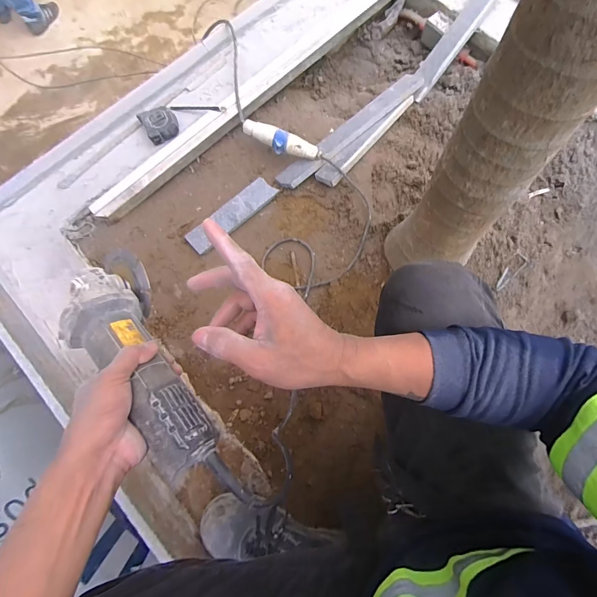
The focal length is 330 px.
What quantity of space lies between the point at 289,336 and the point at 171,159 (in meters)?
0.787

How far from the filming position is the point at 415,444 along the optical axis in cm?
39.2

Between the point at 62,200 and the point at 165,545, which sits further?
the point at 62,200

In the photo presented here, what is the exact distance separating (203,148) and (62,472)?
80.8 centimetres

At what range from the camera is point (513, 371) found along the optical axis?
27.2 centimetres

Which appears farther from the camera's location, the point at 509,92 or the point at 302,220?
the point at 302,220

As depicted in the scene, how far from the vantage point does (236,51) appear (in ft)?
2.922

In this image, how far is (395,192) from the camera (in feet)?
2.706

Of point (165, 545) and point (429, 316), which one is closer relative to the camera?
point (429, 316)

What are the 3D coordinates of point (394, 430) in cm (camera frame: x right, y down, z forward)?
(12.2, 16.2, 41.5)

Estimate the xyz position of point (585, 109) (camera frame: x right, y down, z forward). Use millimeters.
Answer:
(262, -172, 271)

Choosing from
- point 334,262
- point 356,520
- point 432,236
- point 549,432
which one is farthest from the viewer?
point 334,262

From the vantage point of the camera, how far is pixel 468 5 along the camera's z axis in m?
0.885

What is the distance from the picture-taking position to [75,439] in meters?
0.294

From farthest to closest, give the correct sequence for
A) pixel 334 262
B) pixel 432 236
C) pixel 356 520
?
pixel 334 262 > pixel 432 236 > pixel 356 520

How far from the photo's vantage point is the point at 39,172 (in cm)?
88.3

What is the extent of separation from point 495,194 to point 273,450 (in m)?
0.626

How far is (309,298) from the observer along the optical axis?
0.796m

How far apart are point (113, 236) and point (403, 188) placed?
2.422 ft

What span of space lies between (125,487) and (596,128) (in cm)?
133.8

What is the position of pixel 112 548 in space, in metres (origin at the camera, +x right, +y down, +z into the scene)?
(-0.392, 0.531, 0.780)

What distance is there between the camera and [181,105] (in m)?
0.883

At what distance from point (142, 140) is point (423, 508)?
0.987 metres
